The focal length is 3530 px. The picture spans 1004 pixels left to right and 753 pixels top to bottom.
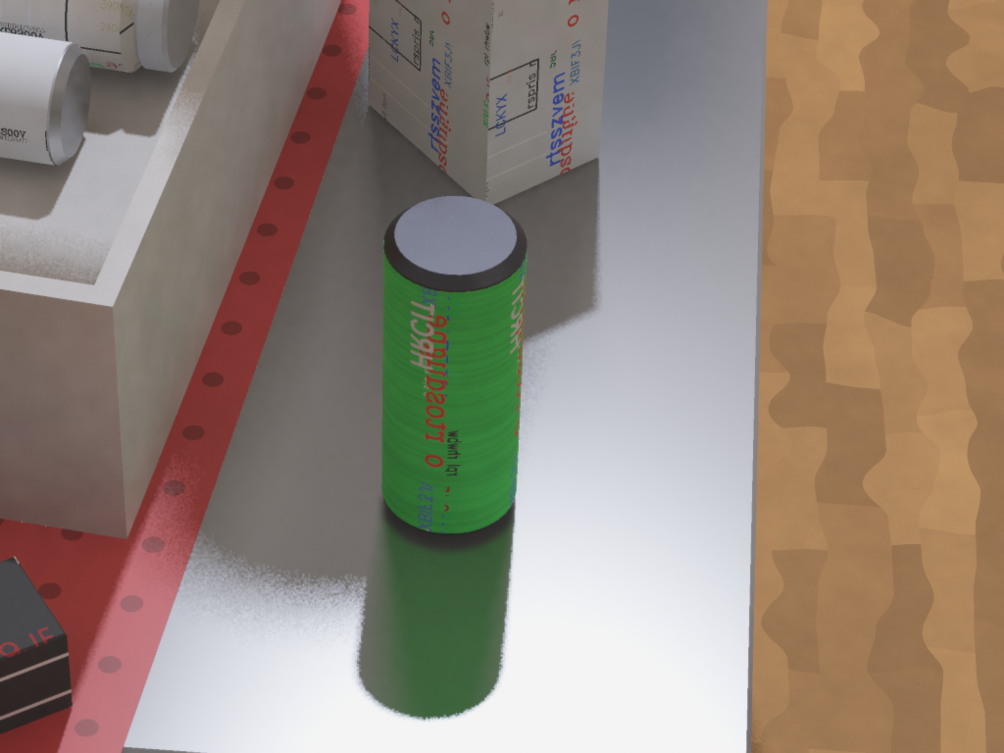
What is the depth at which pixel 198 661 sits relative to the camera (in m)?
1.320

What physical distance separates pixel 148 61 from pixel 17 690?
1.215 feet

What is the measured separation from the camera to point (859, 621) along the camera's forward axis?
245.5cm

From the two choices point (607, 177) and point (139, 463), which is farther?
point (607, 177)

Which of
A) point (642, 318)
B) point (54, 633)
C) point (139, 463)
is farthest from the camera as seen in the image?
point (642, 318)

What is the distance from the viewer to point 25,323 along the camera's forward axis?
51.13 inches

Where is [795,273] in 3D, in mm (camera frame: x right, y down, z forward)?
(227, -80, 2727)

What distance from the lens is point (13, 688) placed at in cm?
127.7

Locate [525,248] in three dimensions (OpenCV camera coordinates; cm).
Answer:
(0.8, -4.7, 129.9)

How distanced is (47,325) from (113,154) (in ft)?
0.817

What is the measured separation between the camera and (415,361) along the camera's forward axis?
4.299 ft

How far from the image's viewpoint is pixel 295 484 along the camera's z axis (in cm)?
139.1

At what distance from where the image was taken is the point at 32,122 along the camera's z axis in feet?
4.897

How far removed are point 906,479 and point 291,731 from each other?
1320 millimetres

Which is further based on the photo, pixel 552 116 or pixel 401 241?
pixel 552 116

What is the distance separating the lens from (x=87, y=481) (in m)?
1.348

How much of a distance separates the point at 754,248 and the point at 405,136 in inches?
6.52

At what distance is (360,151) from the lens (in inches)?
60.85

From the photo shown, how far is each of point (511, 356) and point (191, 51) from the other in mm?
336

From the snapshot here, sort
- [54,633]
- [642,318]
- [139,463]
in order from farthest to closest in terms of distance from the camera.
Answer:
[642,318], [139,463], [54,633]

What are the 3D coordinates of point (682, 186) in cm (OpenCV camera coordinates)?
(7.9, -8.2, 153.4)

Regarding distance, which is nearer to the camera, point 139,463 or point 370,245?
point 139,463

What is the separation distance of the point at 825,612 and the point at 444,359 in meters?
1.194
